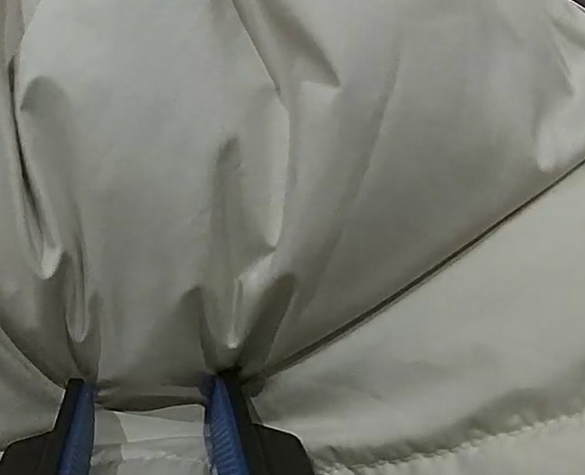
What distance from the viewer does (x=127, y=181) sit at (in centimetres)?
10.8

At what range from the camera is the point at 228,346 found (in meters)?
0.12

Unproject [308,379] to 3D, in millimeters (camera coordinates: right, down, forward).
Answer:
(5, 34, 126)

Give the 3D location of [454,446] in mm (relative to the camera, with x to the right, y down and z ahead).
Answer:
(41, 47, 115)

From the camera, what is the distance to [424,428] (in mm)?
116

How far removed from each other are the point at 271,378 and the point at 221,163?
0.05 metres

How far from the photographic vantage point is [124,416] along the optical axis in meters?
0.12

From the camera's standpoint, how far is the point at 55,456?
83mm

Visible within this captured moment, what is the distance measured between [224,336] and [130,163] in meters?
0.04

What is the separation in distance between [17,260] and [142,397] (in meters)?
0.05

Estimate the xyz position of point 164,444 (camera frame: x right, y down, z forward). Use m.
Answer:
(-0.029, 0.050, 0.118)

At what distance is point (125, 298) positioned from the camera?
111mm

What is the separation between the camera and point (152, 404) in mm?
124

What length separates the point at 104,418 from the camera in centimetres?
12.0

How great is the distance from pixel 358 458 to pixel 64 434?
0.218 feet

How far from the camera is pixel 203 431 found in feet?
0.40

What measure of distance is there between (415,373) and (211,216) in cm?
6.0
